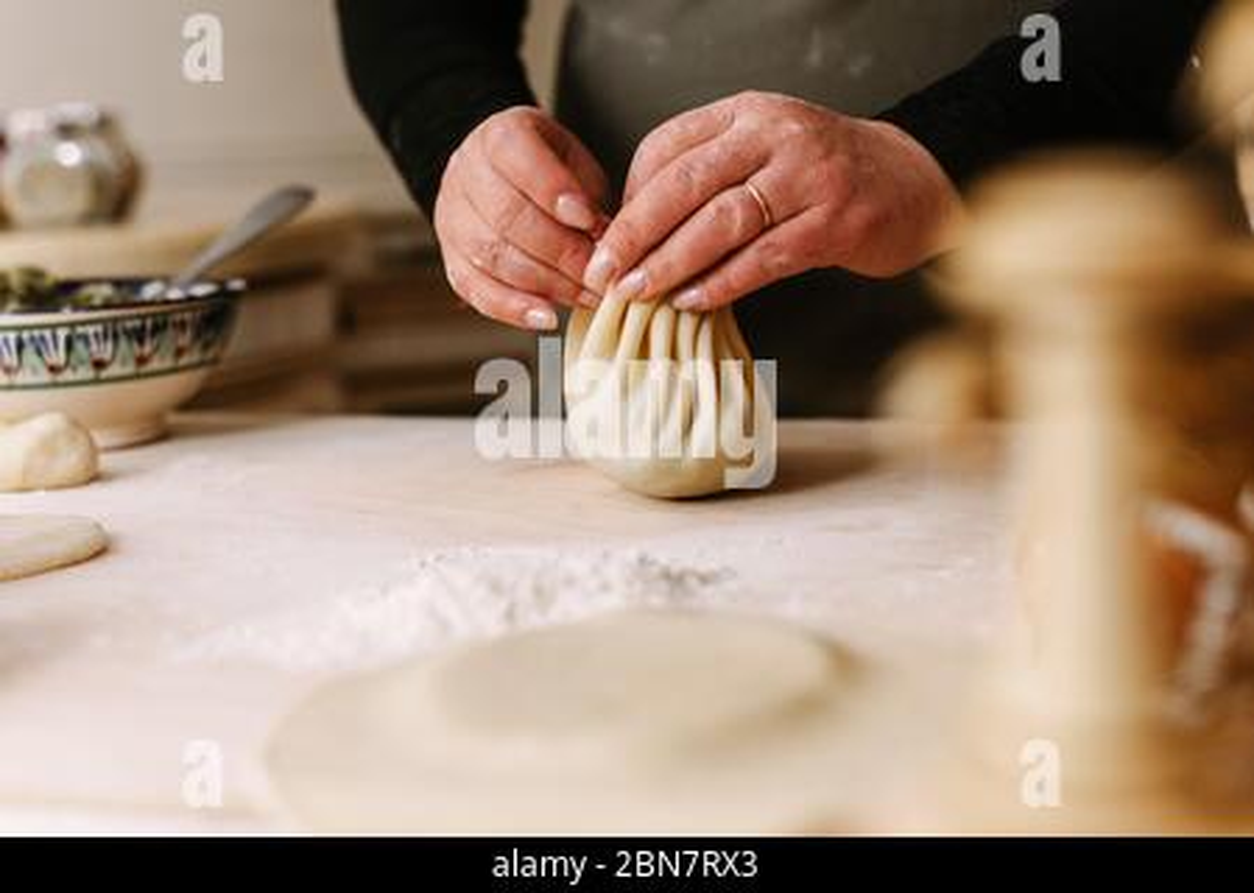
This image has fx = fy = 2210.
the khinkali dumpling at (666, 400) est. width = 6.8 centimetres
farther item, the khinkali dumpling at (666, 400) vs the flat dough round at (576, 735) = The khinkali dumpling
length (the flat dough round at (576, 735)) = 13.5 centimetres
